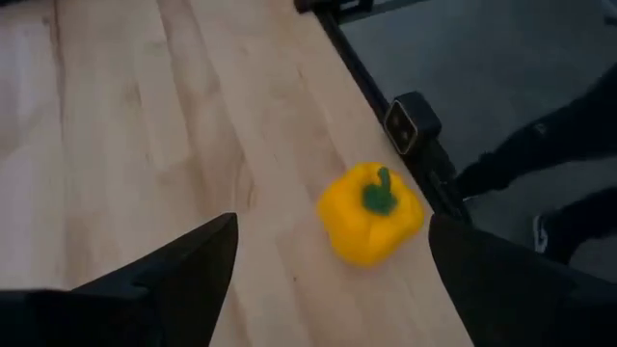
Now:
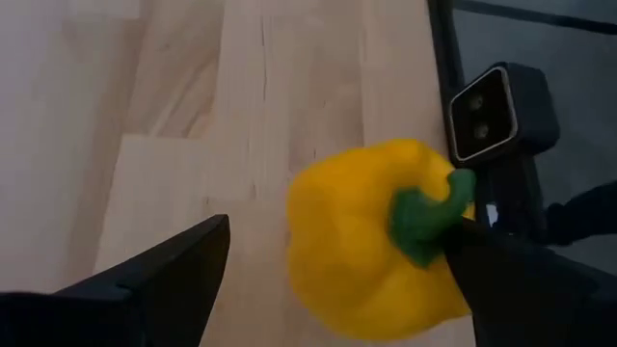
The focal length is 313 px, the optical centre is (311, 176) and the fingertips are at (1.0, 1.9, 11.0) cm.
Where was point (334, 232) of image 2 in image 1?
[343, 219]
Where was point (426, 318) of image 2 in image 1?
[397, 237]
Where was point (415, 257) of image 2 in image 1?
[382, 213]
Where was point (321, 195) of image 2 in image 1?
[333, 207]
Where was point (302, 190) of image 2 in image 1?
[323, 205]
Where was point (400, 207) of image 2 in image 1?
[368, 195]
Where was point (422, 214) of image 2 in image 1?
[377, 193]
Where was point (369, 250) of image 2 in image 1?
[360, 221]
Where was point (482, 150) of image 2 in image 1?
[409, 145]
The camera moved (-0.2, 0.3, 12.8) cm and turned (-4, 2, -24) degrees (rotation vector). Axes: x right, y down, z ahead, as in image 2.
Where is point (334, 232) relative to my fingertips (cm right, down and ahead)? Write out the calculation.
Same point in image 1: (343, 219)
Lens distortion: small
With the camera's turn undone = (343, 219) rotated by (4, -2, 24) degrees = (317, 204)
Shift in y = 204 - 232 = -28 px
Pixels from centre = 204 - 176 = 28 px
Depth = (focal length · move down - pixels from centre · move ahead) / shift = (313 · 0.3 - 28 · 12.8) / (-28) = (93.9 - 358.4) / (-28) = -264.5 / (-28) = 9.4 cm
Right of the camera = (x - centre x) · depth / focal length = (334 - 311) · 9.4 / 313 = 0.7 cm
Down from the camera = (y - centre y) · depth / focal length = (232 - 176) · 9.4 / 313 = 1.7 cm
From the fingertips = (right, down, depth) - fingertips = (0.7, 1.7, 9.4) - (1.0, 1.9, 11.0) = (-0.3, -0.2, -1.6) cm
Is that point where the fingertips would close? yes
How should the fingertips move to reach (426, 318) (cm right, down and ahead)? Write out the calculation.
Same point in image 1: (397, 237)
Lens distortion: small
With the camera's turn undone = (397, 237) rotated by (4, -2, 24) degrees = (358, 242)
Shift in y = 242 - 318 = -76 px
Pixels from centre = 242 - 176 = 66 px
Depth = (focal length · move down - pixels from centre · move ahead) / shift = (313 · 0.3 - 66 · 12.8) / (-76) = (93.9 - 844.8) / (-76) = -750.9 / (-76) = 9.9 cm
Right of the camera = (x - centre x) · depth / focal length = (426 - 311) · 9.9 / 313 = 3.6 cm
Down from the camera = (y - centre y) · depth / focal length = (318 - 176) · 9.9 / 313 = 4.5 cm
From the fingertips = (right, down, depth) - fingertips = (3.6, 4.5, 9.9) - (1.0, 1.9, 11.0) = (2.6, 2.6, -1.1) cm
Is that point where the fingertips would close? no
